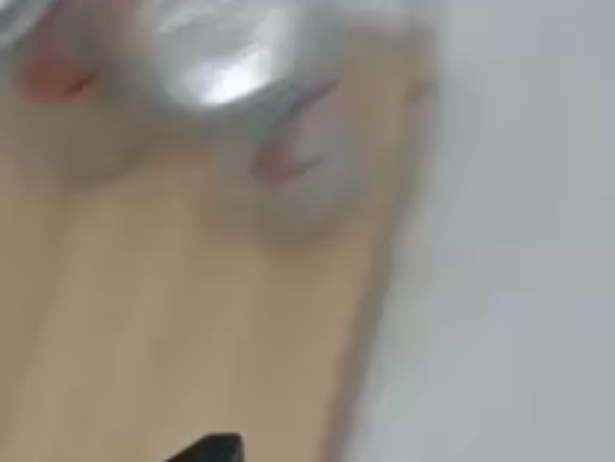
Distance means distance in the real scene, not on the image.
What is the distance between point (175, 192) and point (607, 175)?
0.20 metres

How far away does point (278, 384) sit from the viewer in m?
0.38

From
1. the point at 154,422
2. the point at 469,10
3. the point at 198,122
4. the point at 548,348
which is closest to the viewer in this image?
the point at 198,122

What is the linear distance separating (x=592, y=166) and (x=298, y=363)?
0.18 metres

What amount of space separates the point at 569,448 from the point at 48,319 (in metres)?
0.23

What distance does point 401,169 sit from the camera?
0.42 metres

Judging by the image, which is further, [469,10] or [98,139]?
[469,10]

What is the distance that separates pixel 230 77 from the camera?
0.30 metres

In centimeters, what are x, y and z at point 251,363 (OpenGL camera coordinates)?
(-2.2, -5.4, -38.6)

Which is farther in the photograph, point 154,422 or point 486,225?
point 486,225

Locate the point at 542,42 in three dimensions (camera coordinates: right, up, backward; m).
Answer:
(0.119, 0.094, -0.479)

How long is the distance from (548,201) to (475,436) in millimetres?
119

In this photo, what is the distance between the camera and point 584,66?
1.550ft

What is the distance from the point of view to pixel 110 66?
38.1 cm

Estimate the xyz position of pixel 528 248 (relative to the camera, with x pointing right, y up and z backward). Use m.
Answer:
(0.104, -0.009, -0.443)

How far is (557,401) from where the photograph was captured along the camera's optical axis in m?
0.41

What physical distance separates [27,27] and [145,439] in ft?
0.52

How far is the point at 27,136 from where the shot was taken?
1.229ft

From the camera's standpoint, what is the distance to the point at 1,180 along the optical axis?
1.421 ft

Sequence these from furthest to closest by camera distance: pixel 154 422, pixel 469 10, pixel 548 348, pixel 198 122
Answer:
pixel 469 10 > pixel 548 348 > pixel 154 422 > pixel 198 122

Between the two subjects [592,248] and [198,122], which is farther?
[592,248]

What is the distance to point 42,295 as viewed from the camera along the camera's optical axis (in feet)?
1.35
